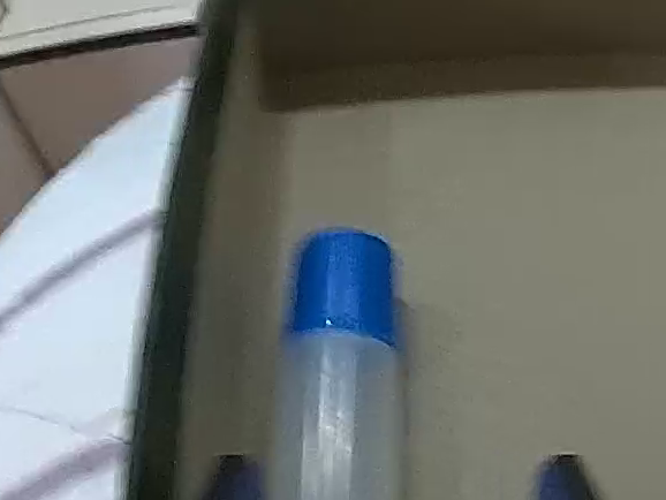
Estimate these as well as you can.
Find the true width of the blue cap at pixel column 341, row 273. Report lengths in metres.
Answer: ~0.022 m.
I'd like the distance from the camera to the blue cap at pixel column 341, row 273. Report lengths in metres.
Answer: ~0.155 m.
